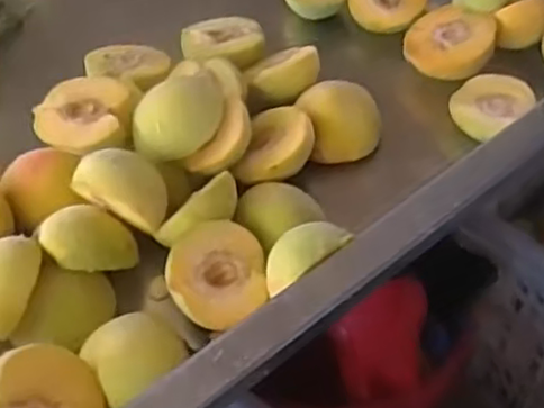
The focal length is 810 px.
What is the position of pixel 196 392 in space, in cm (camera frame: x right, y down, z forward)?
(-3.6, 9.1, 39.0)

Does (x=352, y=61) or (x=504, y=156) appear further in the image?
(x=352, y=61)

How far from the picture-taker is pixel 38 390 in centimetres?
39.8

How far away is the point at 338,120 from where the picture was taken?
20.96 inches

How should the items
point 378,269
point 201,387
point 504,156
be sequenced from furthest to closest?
point 504,156
point 378,269
point 201,387

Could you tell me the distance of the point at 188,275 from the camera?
45.2 cm

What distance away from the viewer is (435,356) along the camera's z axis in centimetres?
62.6

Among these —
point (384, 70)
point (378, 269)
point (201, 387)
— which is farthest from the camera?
point (384, 70)

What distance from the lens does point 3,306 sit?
0.43m

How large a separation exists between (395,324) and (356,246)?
0.488ft

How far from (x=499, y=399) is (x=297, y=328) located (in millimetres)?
468

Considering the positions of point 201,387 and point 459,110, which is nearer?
point 201,387

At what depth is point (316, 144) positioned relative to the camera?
53.2 cm

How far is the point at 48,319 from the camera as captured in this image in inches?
17.68

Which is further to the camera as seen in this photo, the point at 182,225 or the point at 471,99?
the point at 471,99

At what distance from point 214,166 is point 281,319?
13.1cm

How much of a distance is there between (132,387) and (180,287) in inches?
2.37

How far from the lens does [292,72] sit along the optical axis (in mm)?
557

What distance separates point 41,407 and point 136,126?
18.7 centimetres

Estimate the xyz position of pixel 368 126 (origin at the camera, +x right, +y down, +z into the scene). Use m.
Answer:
(0.065, -0.052, 0.544)

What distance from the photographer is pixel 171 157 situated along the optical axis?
0.51 metres

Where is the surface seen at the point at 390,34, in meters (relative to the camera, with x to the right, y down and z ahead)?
(0.090, -0.129, 0.613)

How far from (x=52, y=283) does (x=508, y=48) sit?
1.197 feet
